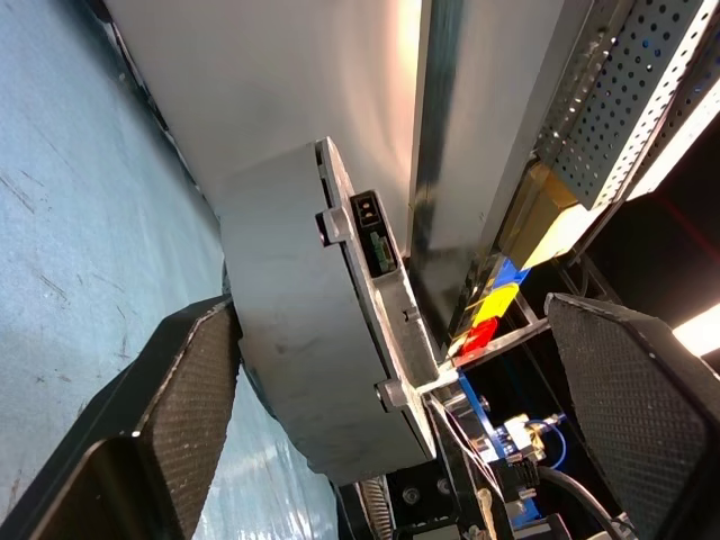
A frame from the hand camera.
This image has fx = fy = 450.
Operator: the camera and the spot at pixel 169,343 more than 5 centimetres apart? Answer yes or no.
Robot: Yes.
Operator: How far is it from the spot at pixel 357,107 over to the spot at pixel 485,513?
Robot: 68.5 centimetres.
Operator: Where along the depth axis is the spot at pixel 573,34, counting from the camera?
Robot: 47.0 centimetres.
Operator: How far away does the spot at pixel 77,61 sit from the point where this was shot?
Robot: 35.9 centimetres.
